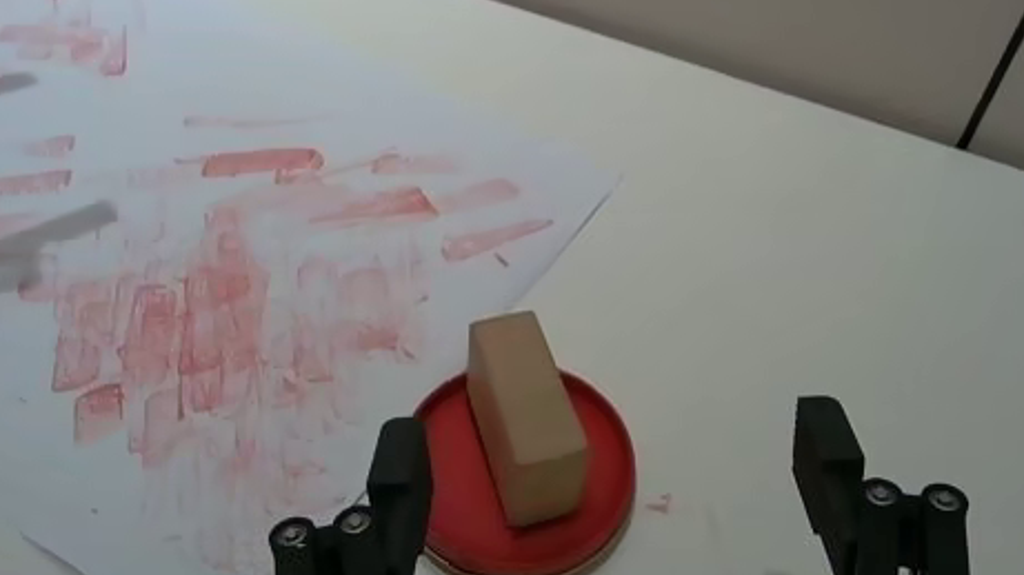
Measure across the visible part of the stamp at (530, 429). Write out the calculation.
Physical size ≈ 5.5 cm
Endpoints: (496, 318), (557, 517)
Size in pixels = √((557 − 496)² + (517 − 318)²) = 208 px
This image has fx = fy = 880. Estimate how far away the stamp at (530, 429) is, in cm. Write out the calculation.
Depth = focal length × physical size / size in pixels = 880 × 5.5 / 208 = 23.3 cm
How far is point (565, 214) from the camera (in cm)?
32.8
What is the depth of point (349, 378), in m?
0.263
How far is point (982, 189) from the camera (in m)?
0.377
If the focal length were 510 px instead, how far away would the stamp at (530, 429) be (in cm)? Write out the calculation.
Depth = focal length × physical size / size in pixels = 510 × 5.5 / 208 = 13.5 cm
